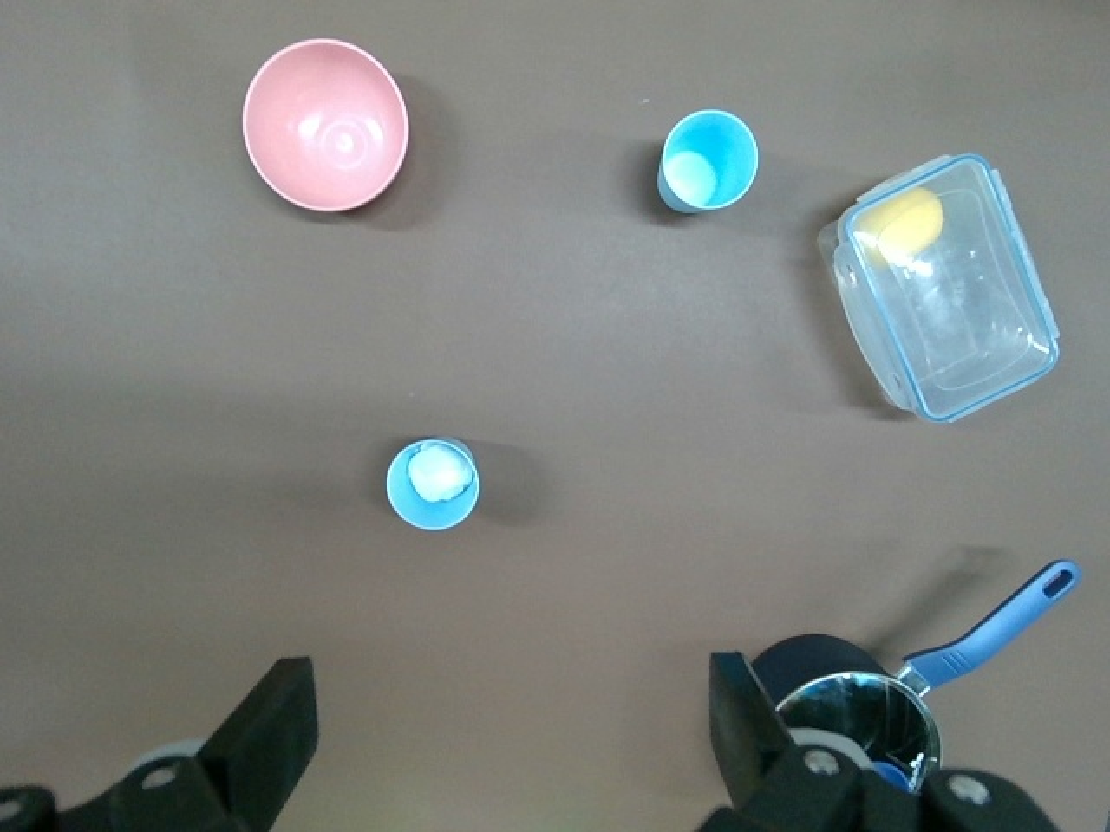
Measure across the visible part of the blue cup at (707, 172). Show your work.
Real span ~ 8.5 cm
Edge pixels: (707, 110), (707, 210)
Span in pixels = 210 - 110 = 100 px
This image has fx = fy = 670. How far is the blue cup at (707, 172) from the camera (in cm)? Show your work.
Distance = focal length * real span / span in pixels = 670 * 8.5 / 100 = 57.0 cm
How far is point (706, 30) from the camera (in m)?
0.592
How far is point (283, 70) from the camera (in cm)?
55.8
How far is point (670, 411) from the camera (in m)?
0.641
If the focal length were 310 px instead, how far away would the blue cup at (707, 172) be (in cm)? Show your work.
Distance = focal length * real span / span in pixels = 310 * 8.5 / 100 = 26.4 cm
